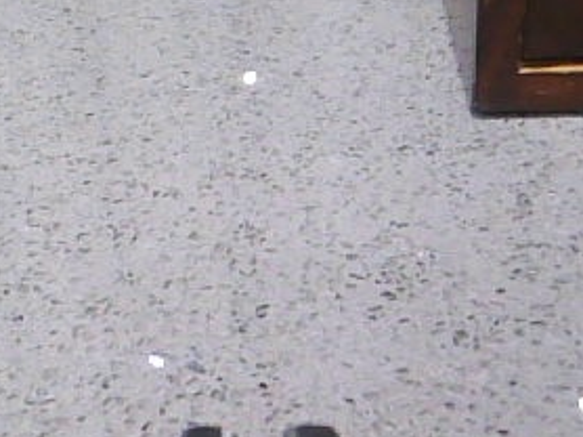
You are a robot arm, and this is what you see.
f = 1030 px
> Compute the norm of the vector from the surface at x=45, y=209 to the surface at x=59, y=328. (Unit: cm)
4.9 cm
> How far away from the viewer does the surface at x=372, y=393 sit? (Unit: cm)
20.5 cm
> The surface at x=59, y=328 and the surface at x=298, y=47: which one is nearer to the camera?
The surface at x=59, y=328
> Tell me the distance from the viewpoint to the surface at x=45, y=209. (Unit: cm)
26.7 cm
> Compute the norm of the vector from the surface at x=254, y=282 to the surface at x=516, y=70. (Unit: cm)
9.9 cm
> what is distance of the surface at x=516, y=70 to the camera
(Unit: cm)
28.1 cm
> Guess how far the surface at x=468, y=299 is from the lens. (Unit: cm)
22.6 cm
